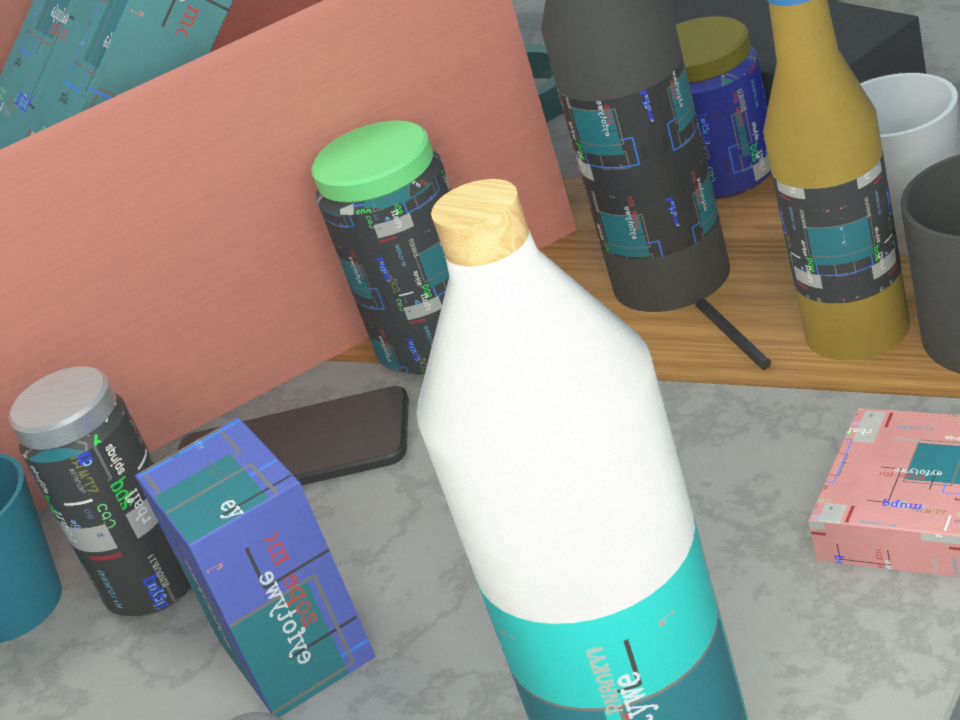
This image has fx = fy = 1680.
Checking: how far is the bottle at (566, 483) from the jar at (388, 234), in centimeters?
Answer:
About 43.6 cm.
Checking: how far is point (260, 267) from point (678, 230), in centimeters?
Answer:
About 26.2 cm.
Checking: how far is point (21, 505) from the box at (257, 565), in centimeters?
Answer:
About 19.5 cm.
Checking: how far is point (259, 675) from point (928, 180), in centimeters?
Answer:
About 44.6 cm.
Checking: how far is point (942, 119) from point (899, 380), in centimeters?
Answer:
About 15.7 cm.
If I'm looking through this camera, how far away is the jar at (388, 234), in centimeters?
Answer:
Maybe 99.1 cm.
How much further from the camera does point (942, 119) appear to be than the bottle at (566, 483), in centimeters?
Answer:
By about 38.1 cm.
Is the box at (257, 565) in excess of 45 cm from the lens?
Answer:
Yes.
